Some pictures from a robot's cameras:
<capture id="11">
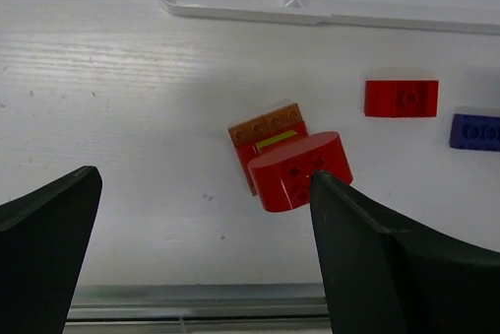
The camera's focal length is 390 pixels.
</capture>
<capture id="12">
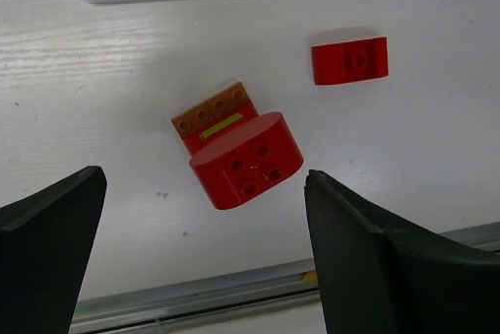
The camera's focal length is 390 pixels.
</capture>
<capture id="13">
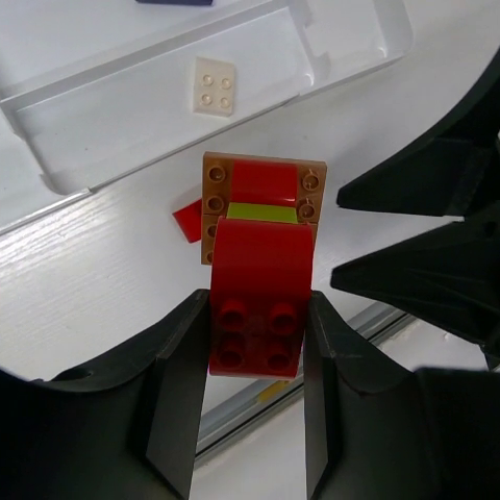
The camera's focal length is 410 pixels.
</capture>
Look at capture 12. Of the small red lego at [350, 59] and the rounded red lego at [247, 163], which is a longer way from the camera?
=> The small red lego.
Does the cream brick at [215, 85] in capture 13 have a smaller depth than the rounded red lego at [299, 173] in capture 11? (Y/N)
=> N.
